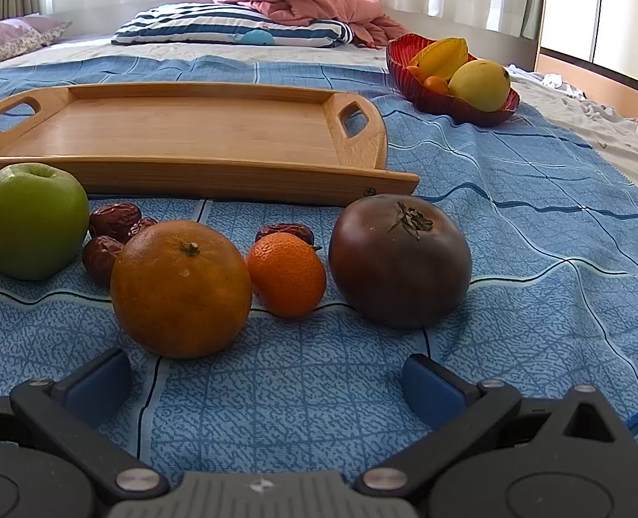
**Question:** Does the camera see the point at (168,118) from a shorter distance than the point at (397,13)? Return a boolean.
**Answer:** True

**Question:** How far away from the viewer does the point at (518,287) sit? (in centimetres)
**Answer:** 20.2 centimetres

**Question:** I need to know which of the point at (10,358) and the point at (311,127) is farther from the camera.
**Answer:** The point at (311,127)

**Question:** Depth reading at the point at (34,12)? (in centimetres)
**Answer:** 125.6 centimetres

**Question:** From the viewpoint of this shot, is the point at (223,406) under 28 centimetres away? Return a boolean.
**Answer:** True

